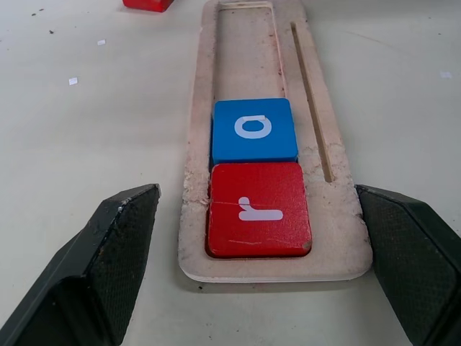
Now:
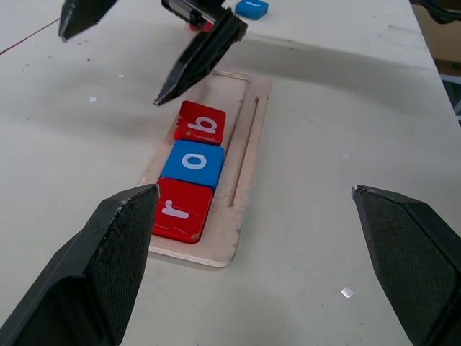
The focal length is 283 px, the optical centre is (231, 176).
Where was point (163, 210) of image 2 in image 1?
[241, 216]
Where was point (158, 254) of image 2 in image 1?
[254, 285]
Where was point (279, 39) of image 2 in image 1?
out of view
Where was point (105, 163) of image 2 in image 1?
[119, 166]
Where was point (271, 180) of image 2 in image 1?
[364, 128]
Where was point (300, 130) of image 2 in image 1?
[365, 52]
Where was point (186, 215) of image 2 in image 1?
[279, 215]
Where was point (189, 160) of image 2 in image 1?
[245, 127]
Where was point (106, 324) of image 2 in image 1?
on the gripper
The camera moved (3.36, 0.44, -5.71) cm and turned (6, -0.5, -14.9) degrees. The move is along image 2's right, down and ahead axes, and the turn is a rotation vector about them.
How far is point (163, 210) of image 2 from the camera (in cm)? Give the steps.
Same point in image 1: (241, 216)
Lens distortion: small
With the camera's turn undone = (241, 216) rotated by (-6, 0.5, 14.9) degrees = (229, 248)
Disparity in x = 229 - 163 = 66 px
Pixels from centre = 229 - 231 = -2 px
Depth = (focal length * move right - pixels from centre * move ahead) / disparity = (283 * 3.36 - (-2) * (-5.71)) / 66 = (950.88 - 11.42) / 66 = 939.46 / 66 = 14.2 cm
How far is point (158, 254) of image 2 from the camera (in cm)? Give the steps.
Same point in image 1: (254, 285)
Lens distortion: small
With the camera's turn undone = (254, 285) rotated by (-6, 0.5, 14.9) degrees = (223, 323)
Disparity in y = 323 - 254 = 69 px
Pixels from centre = 323 - 176 = 147 px
Depth = (focal length * move down - pixels from centre * move ahead) / disparity = (283 * 0.44 - 147 * (-5.71)) / 69 = (124.52 - (-839.37)) / 69 = 963.89 / 69 = 14.0 cm
